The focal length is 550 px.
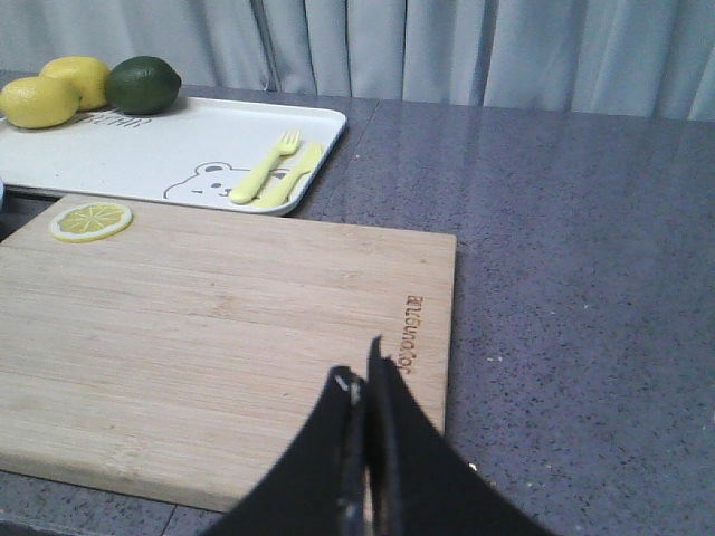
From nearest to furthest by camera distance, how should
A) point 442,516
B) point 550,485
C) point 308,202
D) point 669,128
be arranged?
1. point 442,516
2. point 550,485
3. point 308,202
4. point 669,128

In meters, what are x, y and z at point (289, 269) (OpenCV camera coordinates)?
(-0.044, 0.010, 0.382)

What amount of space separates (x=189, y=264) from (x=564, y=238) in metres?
0.299

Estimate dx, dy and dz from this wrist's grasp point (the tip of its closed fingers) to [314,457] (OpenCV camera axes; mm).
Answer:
(-9, -3, -38)

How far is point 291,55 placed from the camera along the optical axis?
74.6 centimetres

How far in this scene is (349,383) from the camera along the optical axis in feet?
0.333

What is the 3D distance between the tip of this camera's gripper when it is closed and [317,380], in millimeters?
184

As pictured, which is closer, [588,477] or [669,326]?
[588,477]

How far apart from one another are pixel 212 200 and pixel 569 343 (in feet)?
1.038

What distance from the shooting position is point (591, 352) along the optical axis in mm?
342

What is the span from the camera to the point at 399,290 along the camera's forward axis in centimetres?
36.3

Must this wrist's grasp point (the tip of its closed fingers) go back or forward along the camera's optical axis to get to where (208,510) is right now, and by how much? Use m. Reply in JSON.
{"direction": "forward", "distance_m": 0.135}

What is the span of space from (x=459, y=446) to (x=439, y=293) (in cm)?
10.9

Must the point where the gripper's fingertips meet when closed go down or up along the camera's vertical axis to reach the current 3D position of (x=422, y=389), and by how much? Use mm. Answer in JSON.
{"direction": "down", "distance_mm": 39}

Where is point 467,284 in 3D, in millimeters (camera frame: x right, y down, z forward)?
(83, 21, 399)

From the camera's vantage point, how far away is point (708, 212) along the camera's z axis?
1.630ft

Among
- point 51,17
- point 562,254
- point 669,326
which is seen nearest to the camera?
point 669,326

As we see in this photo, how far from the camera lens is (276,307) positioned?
1.138 ft

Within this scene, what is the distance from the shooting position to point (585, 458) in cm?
27.7

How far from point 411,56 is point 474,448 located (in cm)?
56.8

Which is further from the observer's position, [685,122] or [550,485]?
[685,122]

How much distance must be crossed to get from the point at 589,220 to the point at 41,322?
0.425 metres

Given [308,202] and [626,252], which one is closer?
[626,252]

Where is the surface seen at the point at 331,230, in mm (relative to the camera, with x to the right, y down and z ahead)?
(-18, -19, 427)

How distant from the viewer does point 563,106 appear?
2.399ft

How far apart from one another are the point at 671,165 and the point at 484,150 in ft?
0.635

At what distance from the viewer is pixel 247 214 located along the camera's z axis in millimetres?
445
